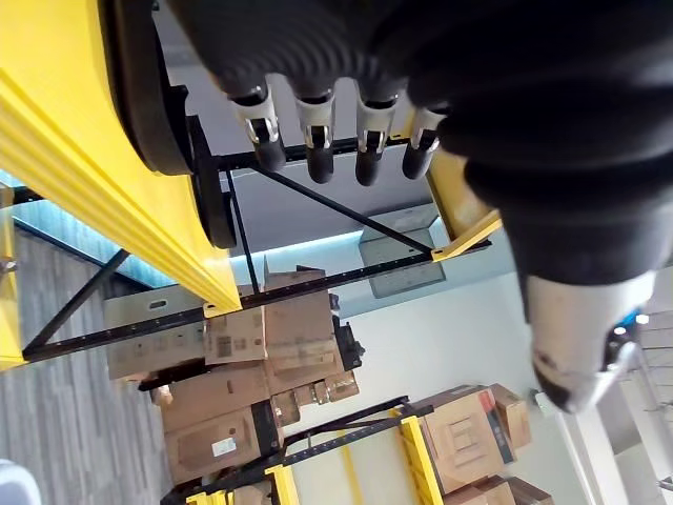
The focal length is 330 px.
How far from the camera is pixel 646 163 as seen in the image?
0.079 meters

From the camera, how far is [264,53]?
7.8 centimetres

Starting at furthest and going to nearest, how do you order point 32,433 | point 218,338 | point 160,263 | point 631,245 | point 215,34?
point 218,338 → point 32,433 → point 160,263 → point 631,245 → point 215,34

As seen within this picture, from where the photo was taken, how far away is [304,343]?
1.343 metres

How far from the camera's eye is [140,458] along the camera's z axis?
4.021 ft

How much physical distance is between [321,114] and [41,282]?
3.991 feet

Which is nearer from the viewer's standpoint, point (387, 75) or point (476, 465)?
point (387, 75)

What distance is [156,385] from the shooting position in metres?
1.384

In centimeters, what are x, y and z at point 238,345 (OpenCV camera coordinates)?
(-40.0, 28.4, 127.9)

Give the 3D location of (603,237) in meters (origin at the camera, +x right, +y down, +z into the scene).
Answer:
(0.079, -0.011, 0.099)

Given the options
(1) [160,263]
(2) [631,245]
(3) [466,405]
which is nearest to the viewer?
(2) [631,245]

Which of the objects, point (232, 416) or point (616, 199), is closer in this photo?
point (616, 199)

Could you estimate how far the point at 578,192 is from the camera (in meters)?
0.090

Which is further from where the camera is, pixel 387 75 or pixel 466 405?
pixel 466 405

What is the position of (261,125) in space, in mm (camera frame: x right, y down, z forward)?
(-33, -60, 135)

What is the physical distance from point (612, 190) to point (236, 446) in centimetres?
171.1

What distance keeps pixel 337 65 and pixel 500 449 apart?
2070 mm

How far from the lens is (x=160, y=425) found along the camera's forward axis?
1.424 meters

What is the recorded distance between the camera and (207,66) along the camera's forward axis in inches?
3.30

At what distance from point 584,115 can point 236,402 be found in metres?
1.688

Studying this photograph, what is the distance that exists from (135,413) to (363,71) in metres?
1.544

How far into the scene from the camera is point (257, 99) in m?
0.115

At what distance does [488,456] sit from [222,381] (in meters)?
1.393
